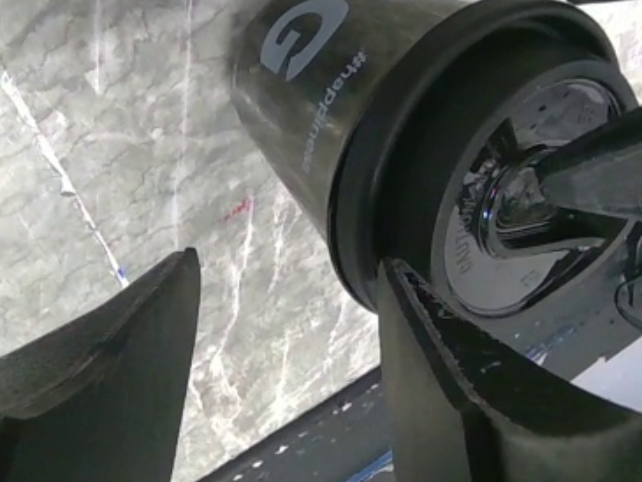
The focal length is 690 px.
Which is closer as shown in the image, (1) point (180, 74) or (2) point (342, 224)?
(2) point (342, 224)

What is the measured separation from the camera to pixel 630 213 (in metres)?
0.141

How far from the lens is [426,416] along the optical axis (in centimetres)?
9.0

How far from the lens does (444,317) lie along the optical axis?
108 millimetres

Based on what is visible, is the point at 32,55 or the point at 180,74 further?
the point at 180,74

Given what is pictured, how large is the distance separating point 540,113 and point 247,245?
14.7 centimetres

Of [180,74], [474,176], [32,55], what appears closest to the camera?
[474,176]

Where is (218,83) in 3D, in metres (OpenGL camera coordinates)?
(-0.035, 0.053, -0.230)

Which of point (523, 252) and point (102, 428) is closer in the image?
point (102, 428)

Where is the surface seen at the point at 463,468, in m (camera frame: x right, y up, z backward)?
(0.014, -0.022, -0.069)

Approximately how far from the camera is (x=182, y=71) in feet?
0.725

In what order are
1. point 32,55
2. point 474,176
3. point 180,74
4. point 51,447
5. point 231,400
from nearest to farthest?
1. point 51,447
2. point 474,176
3. point 32,55
4. point 180,74
5. point 231,400

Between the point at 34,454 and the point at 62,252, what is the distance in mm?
178

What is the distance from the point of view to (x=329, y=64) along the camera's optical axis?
0.170 m

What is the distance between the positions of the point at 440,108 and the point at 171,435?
85mm

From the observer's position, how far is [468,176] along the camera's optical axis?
0.148 meters

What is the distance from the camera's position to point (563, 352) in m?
0.440

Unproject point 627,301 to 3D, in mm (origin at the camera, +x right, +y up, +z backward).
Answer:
(193, -38, -438)

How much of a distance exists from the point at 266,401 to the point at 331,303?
5.7cm

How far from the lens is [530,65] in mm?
146

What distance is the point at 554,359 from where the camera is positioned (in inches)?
17.25

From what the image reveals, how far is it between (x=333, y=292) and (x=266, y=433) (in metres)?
0.081

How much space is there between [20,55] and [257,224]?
4.29 inches
